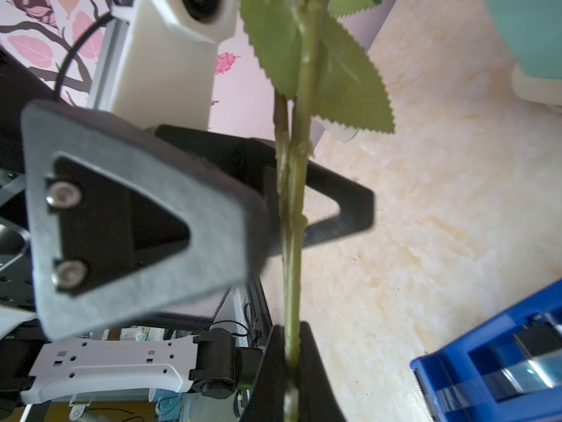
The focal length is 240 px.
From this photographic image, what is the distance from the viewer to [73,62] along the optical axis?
1.452 feet

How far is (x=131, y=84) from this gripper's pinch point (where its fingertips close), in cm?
12.3

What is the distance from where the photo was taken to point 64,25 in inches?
16.43

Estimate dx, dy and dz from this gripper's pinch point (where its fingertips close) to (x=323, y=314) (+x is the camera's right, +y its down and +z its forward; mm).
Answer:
(66, 112, 298)

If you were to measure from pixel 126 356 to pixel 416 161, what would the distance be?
0.489 metres

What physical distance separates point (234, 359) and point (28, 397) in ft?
0.828

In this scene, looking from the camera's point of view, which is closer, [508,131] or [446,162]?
[508,131]

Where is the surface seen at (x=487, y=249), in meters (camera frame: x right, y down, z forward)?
(0.209, 0.036, 0.230)

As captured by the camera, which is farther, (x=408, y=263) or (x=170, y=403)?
(x=170, y=403)

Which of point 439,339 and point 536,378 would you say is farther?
point 439,339

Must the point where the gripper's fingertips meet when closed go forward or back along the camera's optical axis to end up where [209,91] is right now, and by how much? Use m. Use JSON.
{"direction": "forward", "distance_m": 0.033}

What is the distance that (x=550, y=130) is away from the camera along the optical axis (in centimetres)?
21.1

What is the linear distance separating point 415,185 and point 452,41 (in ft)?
0.705

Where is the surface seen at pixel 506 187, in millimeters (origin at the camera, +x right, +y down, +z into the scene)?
(231, -22, 229)

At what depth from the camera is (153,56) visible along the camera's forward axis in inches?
4.16

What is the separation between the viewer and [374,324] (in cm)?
31.1

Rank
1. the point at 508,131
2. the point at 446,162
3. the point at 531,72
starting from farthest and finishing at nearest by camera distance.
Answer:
1. the point at 446,162
2. the point at 508,131
3. the point at 531,72

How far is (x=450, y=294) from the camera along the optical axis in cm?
24.7

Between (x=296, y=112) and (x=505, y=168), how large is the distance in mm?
283

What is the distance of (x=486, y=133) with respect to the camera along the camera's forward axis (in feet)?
0.848

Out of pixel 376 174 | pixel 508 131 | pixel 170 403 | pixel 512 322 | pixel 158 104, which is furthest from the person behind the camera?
pixel 170 403

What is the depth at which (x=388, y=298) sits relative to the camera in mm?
305

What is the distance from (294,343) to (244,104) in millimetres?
554

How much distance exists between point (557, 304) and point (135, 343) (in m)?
0.470

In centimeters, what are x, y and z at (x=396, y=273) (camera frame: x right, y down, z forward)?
(15.3, 7.6, 30.6)

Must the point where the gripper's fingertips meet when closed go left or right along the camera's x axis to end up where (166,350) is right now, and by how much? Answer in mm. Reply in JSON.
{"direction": "left", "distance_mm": 181}

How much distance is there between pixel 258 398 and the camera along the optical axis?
0.206 ft
